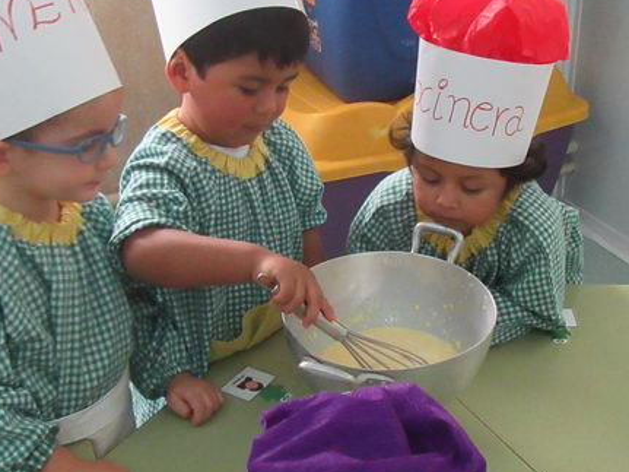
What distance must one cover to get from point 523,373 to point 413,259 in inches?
6.9

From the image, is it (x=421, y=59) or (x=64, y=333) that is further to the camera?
(x=421, y=59)

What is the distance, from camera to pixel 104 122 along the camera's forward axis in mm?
1044

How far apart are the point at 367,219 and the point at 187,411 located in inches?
15.4

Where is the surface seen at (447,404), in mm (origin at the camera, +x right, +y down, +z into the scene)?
(134, 168, 1046)

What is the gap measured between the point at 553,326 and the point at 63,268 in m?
0.55

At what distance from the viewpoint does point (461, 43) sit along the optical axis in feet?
4.06

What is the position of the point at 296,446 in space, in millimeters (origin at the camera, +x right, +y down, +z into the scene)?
(-10, 121, 607)

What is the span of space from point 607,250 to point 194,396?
1.66m

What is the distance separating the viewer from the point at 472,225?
1.28 meters

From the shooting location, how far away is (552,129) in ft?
7.50

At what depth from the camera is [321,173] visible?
205 cm

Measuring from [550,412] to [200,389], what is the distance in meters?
0.37

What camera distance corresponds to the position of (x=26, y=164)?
101cm

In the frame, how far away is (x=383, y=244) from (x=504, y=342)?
0.22 meters

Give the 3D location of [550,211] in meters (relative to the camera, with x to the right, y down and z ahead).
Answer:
(0.30, -0.03, 1.30)

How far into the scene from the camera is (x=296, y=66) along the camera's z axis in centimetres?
123

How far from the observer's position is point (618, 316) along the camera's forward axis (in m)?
1.27

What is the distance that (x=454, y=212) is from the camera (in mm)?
1255
